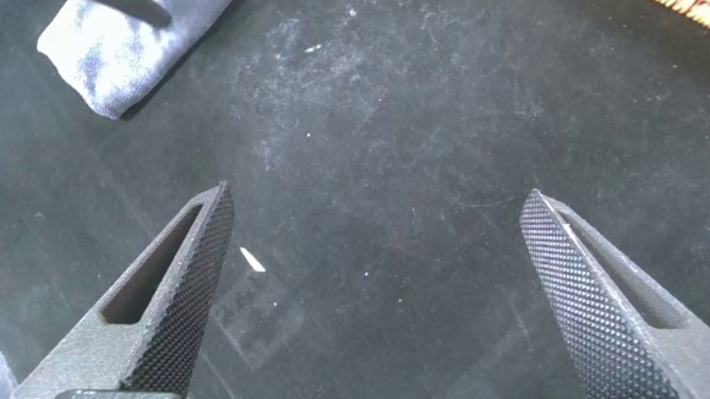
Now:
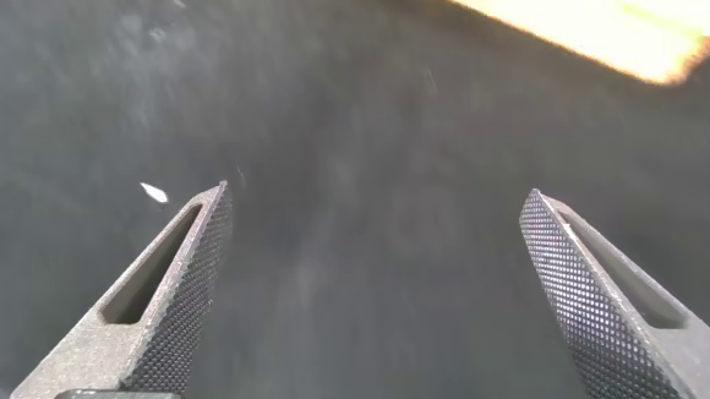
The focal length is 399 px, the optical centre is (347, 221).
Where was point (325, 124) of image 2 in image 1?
[515, 246]
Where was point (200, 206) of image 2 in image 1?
on the gripper
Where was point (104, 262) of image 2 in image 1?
hidden
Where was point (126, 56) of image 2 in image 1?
[272, 70]
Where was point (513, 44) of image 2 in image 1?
out of view
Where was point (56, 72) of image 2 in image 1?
[193, 73]
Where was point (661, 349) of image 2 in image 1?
on the gripper
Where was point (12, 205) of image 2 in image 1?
[107, 219]
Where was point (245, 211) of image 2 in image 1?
[357, 334]
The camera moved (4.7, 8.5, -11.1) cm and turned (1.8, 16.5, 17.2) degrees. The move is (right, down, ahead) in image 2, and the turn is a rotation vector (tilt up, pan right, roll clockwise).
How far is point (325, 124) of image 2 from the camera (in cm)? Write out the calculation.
In image 1: (515, 246)
Lens distortion: small
Corrected for the turn = (515, 246) rotated by (-1.8, -16.5, -17.2) degrees = (395, 225)
Parallax in y = 225 - 124 = 101 px
Pixels from centre = 225 - 221 = 4 px
Depth = (focal length * move down - pixels from centre * move ahead) / parallax = (399 * 8.5 - 4 * (-11.1)) / 101 = (3391.5 - (-44.4)) / 101 = 3435.9 / 101 = 34.0 cm
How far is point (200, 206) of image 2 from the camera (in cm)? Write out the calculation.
In image 1: it moves with the camera, so can't triangulate
Depth ~ 11.7 cm
